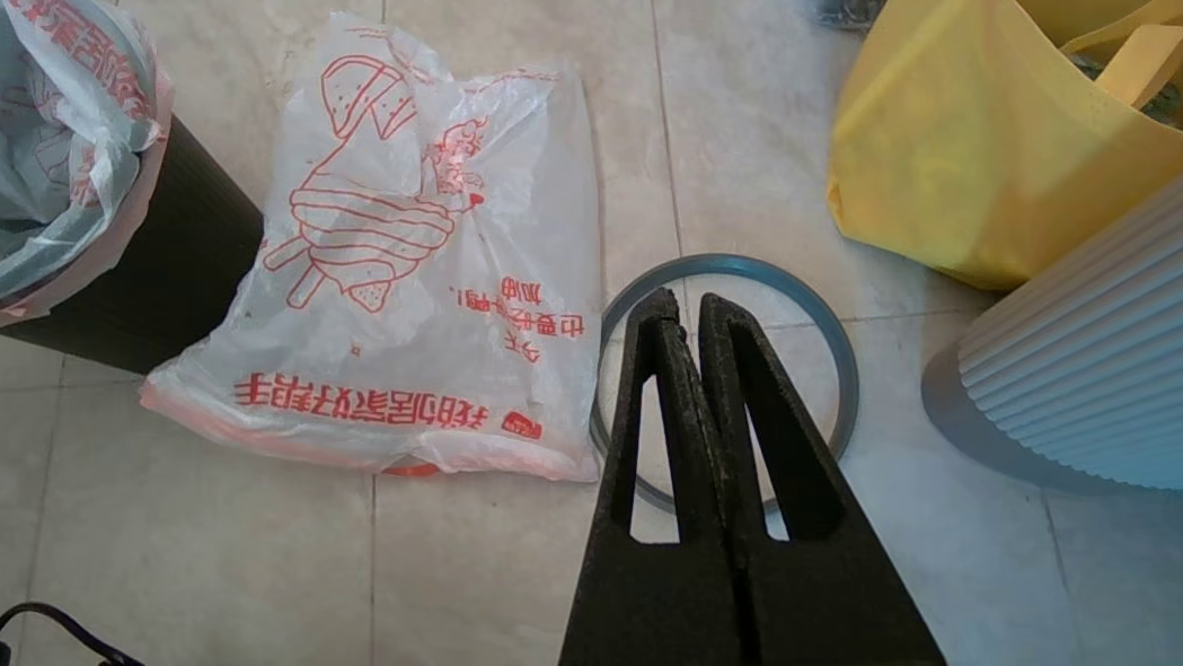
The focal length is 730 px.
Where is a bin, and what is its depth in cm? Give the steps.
Location: (157, 286)
Endpoints: (82, 357), (231, 180)
Size in the image = √((231 − 82)² + (357 − 180)²) = 231 px
Real size ≈ 18.4 cm
Depth = focal length × real size / size in the image = 730 × 18.4 / 231 = 58.1 cm
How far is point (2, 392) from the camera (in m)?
0.683
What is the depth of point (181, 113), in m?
0.776
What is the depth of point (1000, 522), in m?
0.662
